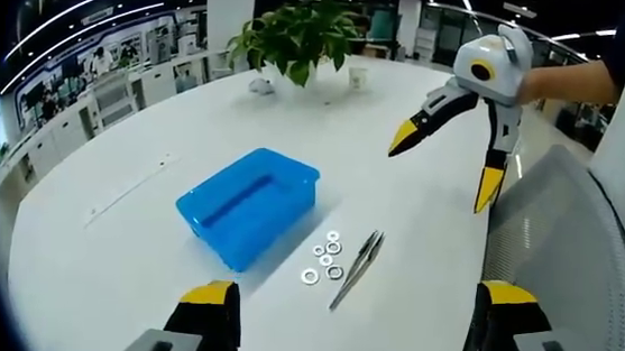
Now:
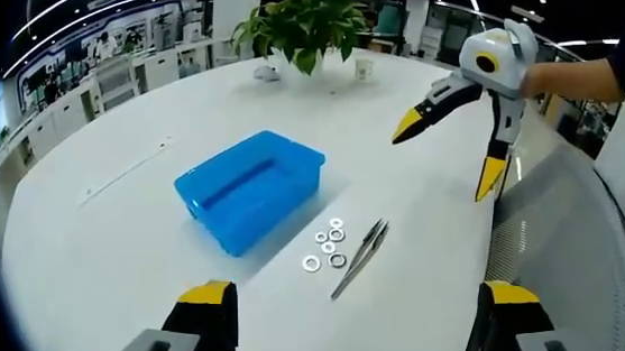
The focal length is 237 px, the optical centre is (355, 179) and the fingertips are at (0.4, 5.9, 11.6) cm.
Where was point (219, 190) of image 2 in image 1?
[219, 207]
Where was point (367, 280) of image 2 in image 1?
[364, 291]
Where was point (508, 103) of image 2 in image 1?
[505, 111]
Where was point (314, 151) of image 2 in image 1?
[309, 167]
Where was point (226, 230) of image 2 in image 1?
[228, 247]
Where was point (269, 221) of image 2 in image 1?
[269, 237]
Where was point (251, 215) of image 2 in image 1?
[251, 233]
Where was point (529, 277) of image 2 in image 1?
[526, 278]
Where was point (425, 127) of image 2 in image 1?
[421, 138]
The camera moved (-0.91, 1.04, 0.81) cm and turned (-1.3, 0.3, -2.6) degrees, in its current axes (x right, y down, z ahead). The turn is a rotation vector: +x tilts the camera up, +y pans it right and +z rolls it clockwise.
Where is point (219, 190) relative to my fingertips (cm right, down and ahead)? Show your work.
In image 1: (219, 207)
Lens distortion: too large to triangulate
Depth by eye ≈ 29.2 cm
Right of the camera ≈ -19.1 cm
Down from the camera ≈ 1.4 cm
From the fingertips = (right, down, depth) − fingertips = (-19.1, 1.4, 29.2) − (0.4, 5.9, 11.6) = (-19.5, -4.5, 17.6) cm
Between the fingers? no
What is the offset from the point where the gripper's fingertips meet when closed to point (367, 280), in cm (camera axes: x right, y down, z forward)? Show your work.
In image 1: (364, 291)
Lens distortion: small
Without the rotation = (364, 291) rotated by (1.3, -0.3, 2.6) degrees = (358, 285)
Disparity in x = 358 − 367 = -9 px, too small to triangulate
Depth by eye ≈ 22.8 cm
Right of the camera ≈ 1.1 cm
Down from the camera ≈ 10.4 cm
From the fingertips = (right, down, depth) − fingertips = (1.1, 10.4, 22.8) − (0.4, 5.9, 11.6) = (0.7, 4.5, 11.2) cm
Between the fingers? no
